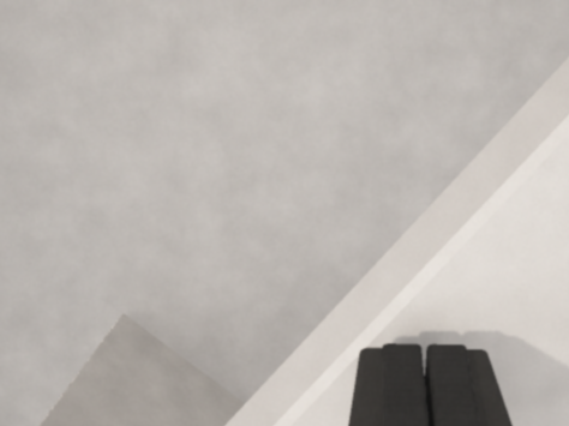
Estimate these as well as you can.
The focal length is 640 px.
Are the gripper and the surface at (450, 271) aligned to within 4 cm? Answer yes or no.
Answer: yes
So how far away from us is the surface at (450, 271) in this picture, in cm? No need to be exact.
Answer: 12
